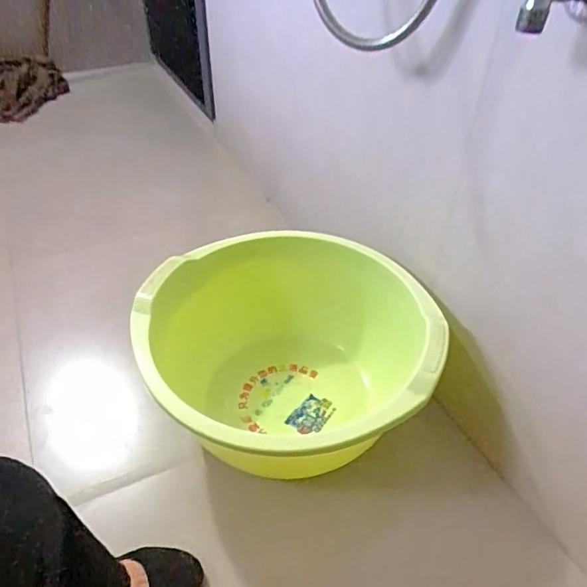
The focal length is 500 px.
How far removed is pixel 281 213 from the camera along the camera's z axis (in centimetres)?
135.9

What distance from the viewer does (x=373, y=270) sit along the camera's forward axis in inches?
33.90

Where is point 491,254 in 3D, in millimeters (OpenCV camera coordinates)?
(246, -48, 627)

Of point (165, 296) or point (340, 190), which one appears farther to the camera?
point (340, 190)

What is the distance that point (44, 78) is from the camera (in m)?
1.860

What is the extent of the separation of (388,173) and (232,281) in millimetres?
615

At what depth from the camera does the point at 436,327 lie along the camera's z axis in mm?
648

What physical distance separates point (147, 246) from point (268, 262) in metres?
0.614

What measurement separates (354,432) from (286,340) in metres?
0.345

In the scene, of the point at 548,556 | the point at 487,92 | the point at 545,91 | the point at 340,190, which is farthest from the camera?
the point at 340,190

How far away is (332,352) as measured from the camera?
881 mm

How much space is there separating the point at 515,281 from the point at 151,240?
95.3cm

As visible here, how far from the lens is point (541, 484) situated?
64.7cm

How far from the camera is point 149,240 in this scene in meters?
1.320

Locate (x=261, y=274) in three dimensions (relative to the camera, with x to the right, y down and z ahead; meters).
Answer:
(-0.054, -0.032, 0.849)

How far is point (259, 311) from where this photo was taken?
866 millimetres

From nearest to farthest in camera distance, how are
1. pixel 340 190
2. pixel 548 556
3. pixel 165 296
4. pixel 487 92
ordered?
pixel 487 92 → pixel 548 556 → pixel 165 296 → pixel 340 190

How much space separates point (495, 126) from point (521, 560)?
51.6cm

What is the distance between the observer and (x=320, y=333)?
0.882 m

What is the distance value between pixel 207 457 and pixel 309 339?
271 millimetres

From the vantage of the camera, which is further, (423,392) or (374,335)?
(374,335)

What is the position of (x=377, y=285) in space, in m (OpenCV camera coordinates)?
(0.145, -0.013, 0.870)
